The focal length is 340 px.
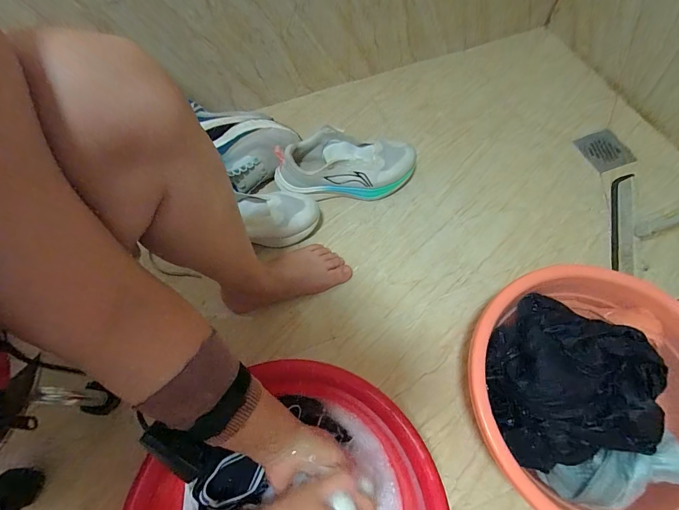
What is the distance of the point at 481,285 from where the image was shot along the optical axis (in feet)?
2.040

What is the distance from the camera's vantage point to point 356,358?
584mm

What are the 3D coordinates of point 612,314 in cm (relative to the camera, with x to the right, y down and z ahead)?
(40.2, 8.7, 50.0)

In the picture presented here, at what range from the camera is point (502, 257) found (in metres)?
0.644

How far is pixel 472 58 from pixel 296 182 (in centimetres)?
55.8

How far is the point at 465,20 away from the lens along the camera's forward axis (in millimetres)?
788

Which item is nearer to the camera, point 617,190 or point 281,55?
point 617,190

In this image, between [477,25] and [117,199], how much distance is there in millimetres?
885

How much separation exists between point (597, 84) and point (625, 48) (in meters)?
0.080

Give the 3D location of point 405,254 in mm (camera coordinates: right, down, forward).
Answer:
(126, -2, 654)

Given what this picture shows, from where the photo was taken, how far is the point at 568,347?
45.7 cm

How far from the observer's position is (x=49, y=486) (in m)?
0.510

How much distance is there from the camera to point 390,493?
0.470m

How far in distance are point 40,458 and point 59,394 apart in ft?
0.481

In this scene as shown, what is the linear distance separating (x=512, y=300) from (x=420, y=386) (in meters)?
0.200

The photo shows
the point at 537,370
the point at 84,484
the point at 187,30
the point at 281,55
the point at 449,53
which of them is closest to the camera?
the point at 537,370

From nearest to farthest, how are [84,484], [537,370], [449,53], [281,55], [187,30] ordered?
[537,370]
[84,484]
[187,30]
[281,55]
[449,53]

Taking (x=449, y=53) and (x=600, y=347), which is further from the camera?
(x=449, y=53)

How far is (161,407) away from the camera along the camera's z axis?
0.307 m

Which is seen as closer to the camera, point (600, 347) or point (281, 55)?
point (600, 347)

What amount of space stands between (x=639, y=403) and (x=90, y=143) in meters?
0.633

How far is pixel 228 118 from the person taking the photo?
0.665 metres

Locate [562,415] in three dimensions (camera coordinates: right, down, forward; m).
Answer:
(0.280, 0.201, 0.428)
